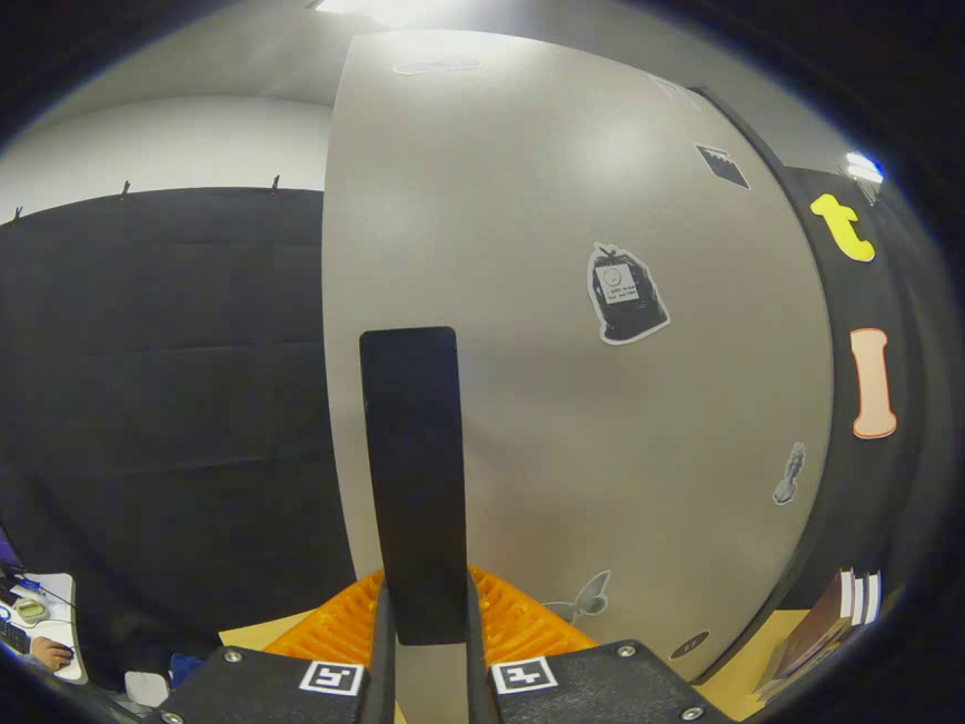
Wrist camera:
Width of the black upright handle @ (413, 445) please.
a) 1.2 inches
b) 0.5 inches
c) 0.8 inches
a
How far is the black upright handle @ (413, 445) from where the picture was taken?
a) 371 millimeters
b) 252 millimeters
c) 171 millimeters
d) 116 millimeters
d
